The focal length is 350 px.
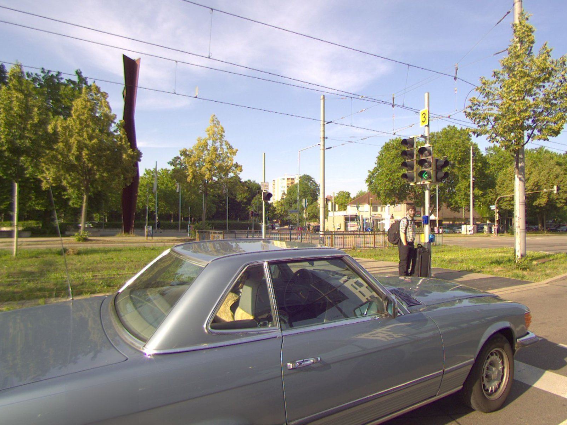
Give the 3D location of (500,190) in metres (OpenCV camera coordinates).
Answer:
(33.06, -3.22, 53.32)

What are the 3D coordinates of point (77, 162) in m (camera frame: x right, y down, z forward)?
(-16.10, -3.77, 27.22)

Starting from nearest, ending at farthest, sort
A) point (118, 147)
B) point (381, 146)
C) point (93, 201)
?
point (118, 147) < point (93, 201) < point (381, 146)

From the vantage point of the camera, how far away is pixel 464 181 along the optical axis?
52271 mm

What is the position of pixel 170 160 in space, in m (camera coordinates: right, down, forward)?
(-9.80, -4.33, 30.42)

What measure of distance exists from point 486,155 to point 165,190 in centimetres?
6380

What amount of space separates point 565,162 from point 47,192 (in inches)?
3321

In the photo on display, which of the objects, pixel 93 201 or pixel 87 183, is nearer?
pixel 87 183

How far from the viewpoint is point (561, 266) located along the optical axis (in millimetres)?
9999

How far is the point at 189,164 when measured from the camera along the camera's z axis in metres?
29.7

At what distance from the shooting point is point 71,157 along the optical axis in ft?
82.9

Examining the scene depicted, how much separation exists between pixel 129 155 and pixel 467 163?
47182 millimetres

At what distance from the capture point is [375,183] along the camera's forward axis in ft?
184

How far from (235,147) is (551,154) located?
68591 millimetres

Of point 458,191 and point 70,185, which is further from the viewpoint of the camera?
point 458,191

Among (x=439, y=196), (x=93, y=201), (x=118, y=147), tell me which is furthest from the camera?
(x=439, y=196)

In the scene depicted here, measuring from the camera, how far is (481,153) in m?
58.3

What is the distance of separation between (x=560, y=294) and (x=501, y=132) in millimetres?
4538

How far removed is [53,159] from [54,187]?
9.30 meters

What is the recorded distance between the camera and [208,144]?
33.9 meters

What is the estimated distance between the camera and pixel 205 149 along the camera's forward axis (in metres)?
33.5

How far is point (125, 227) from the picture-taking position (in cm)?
3594

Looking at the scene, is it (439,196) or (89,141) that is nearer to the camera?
(89,141)
